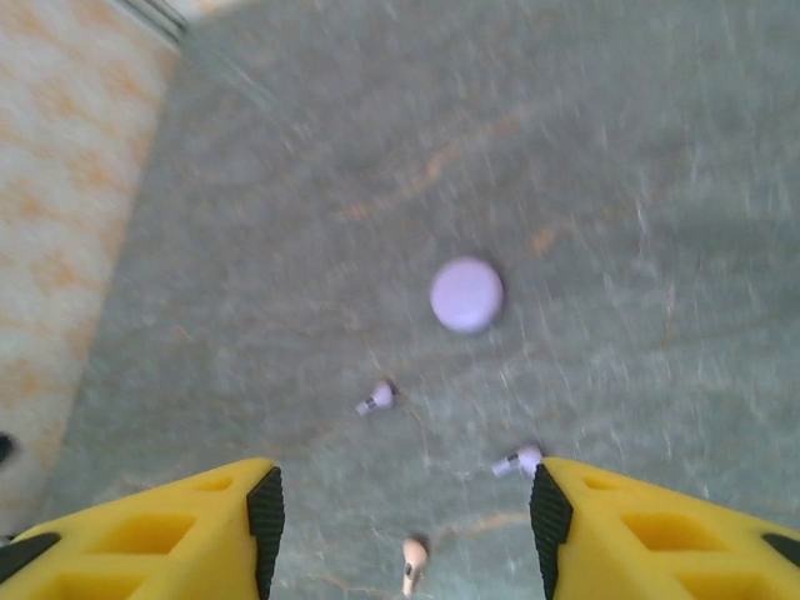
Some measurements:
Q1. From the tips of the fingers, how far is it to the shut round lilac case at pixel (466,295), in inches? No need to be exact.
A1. roughly 9 inches

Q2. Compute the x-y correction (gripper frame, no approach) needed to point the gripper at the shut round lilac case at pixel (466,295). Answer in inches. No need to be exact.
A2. right 2 inches, down 3 inches

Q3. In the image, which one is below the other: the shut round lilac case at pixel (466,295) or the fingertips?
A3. the fingertips

